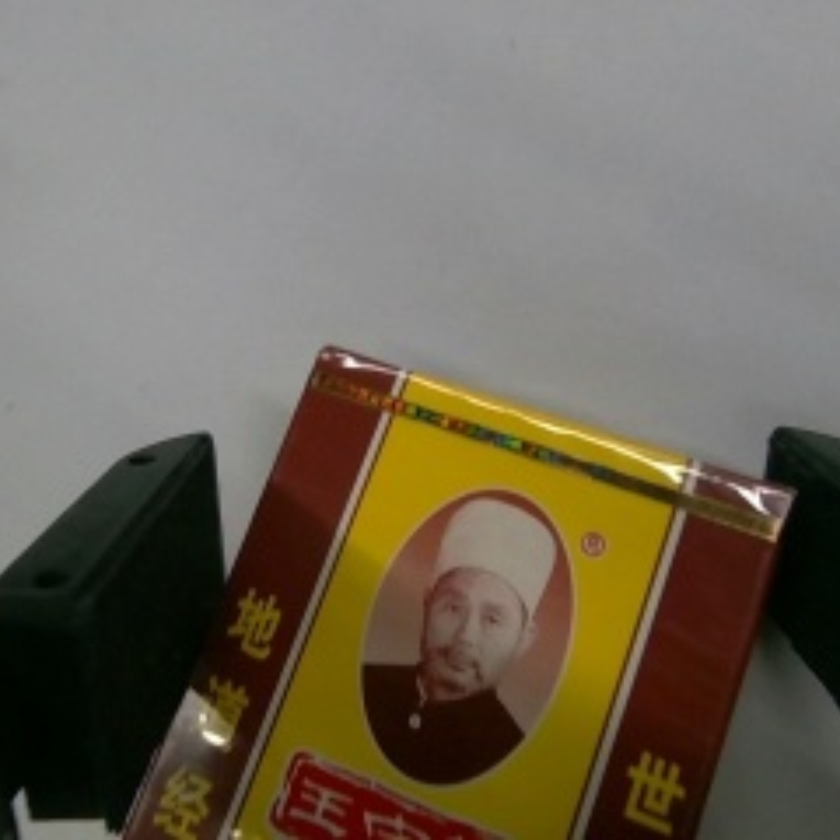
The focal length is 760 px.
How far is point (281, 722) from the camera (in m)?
0.08
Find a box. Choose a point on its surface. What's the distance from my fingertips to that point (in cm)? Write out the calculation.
Where the fingertips would meet: at (485, 463), depth ~ 11.2 cm
Box: at (467, 680), depth ~ 7.5 cm
Ahead = object depth - fingertip depth = 7.5 - 11.2 = -3.7 cm
Right of the fingertips ~ -0.5 cm
Down from the fingertips ~ 1.9 cm
Total distance = sqrt(ahead**2 + right**2 + down**2) = sqrt((-3.7)**2 + (-0.5)**2 + 1.9**2) = 4.2 cm
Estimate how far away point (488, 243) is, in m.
0.12
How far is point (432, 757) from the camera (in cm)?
7.4
